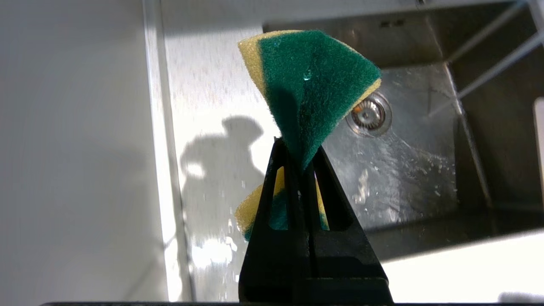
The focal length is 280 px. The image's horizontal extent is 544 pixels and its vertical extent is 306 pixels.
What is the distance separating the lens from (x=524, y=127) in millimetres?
555

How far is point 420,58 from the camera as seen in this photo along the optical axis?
2.102ft

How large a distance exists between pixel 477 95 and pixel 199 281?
0.714 meters

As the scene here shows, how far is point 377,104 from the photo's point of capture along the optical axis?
686 millimetres

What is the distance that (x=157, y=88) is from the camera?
36.9 cm

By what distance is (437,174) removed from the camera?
657mm

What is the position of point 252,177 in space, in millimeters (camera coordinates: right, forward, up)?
(-31, 407, -31)

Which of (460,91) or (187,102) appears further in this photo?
(460,91)

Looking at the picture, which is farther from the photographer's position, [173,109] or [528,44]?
[528,44]

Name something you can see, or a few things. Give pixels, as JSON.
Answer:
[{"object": "folded green-and-yellow sponge", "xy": [312, 80]}]

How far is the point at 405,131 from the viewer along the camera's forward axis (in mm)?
684

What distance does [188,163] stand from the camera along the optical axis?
0.399 metres

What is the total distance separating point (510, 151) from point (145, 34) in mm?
732

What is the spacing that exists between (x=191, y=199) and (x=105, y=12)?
244mm

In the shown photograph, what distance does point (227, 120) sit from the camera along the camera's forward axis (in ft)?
1.366

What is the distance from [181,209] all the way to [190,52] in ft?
0.781

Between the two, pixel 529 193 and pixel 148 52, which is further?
pixel 529 193

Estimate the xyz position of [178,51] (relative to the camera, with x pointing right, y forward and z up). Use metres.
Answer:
(-0.146, 0.423, 0.162)
